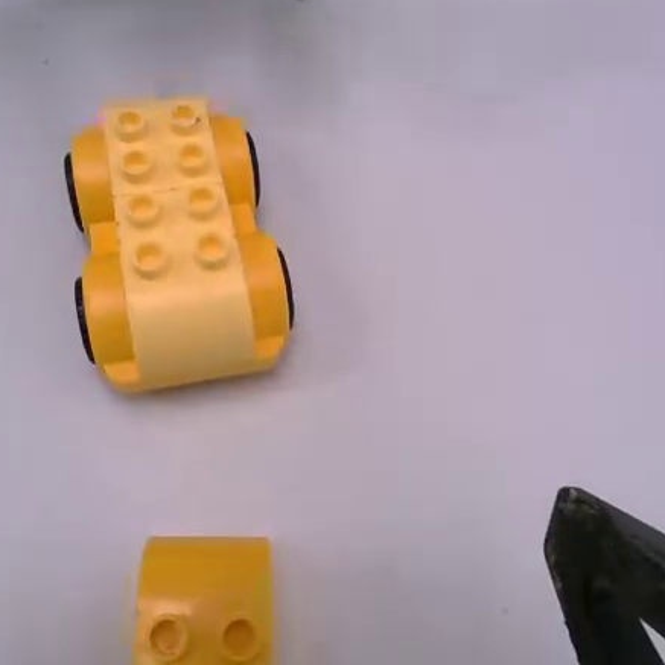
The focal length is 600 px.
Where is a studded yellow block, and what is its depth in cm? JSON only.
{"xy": [203, 588], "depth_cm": 13.7}
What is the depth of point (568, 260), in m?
0.212
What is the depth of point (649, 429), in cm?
18.4
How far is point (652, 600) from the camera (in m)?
0.071
